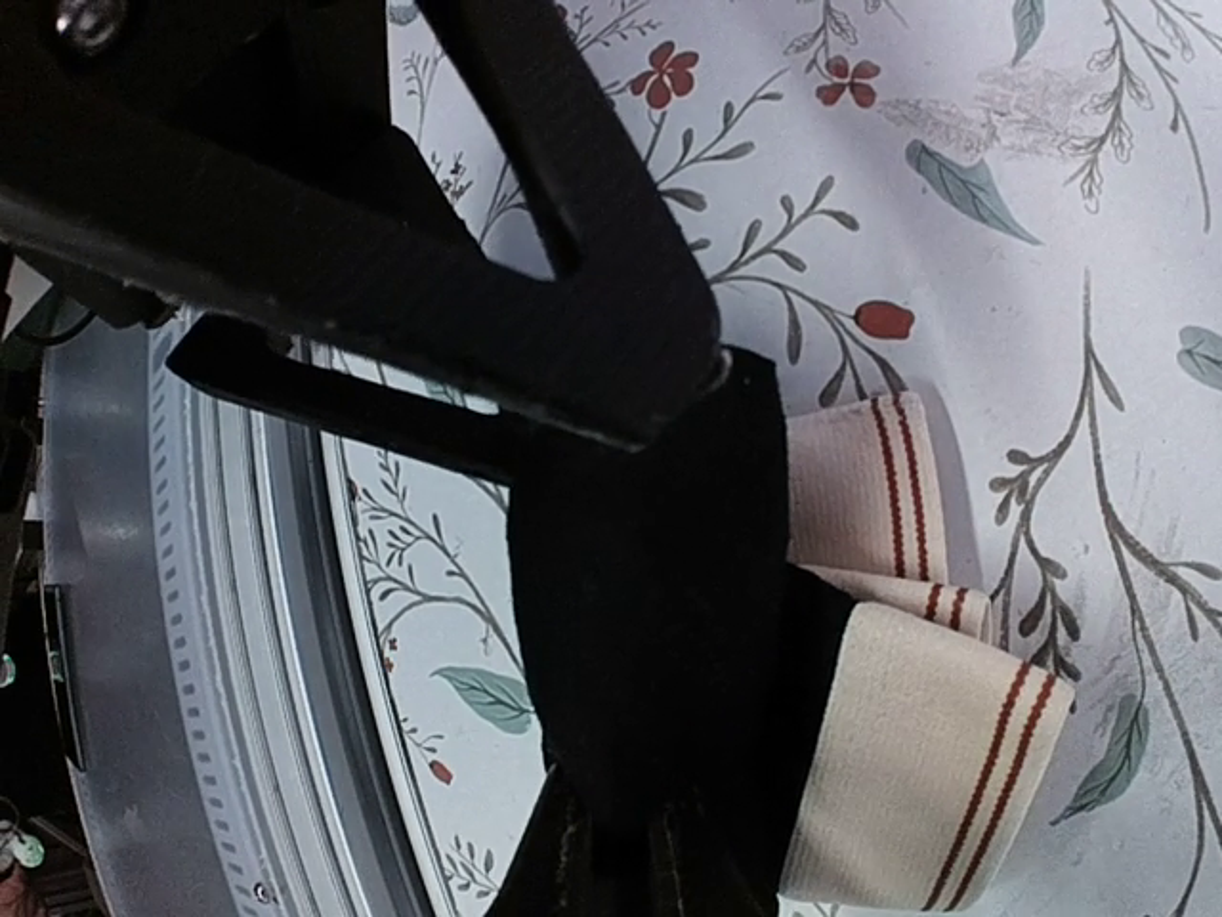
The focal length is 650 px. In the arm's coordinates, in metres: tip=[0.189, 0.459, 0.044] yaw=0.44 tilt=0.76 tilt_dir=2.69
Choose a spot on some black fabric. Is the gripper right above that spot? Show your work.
Black fabric: at (680, 650)
Going straight down, the gripper lands at: (708, 729)
Error right in the picture ≈ 0.014 m (as if seen from straight overhead; perspective puts the point's pixel left of the landing spot)
Error up in the picture ≈ 0.024 m
Picture right, in the arm's axes = (cos(yaw), sin(yaw)) = (cos(0.44), sin(0.44)) = (0.905, 0.426)
Picture up, in the arm's axes = (-sin(yaw), cos(yaw)) = (-0.426, 0.905)
Move = error right * picture right + error up * picture up = 0.014 * (0.905, 0.426) + 0.024 * (-0.426, 0.905) = (0.002, 0.028) m
Target = tip + move = (0.189, 0.459) + (0.002, 0.028) = (0.191, 0.487) m
Distance to move = sqrt(0.002^2 + 0.028^2) = 0.028 m
Lined up (within 0.02 m)? 0.028 >= 0.02, so no
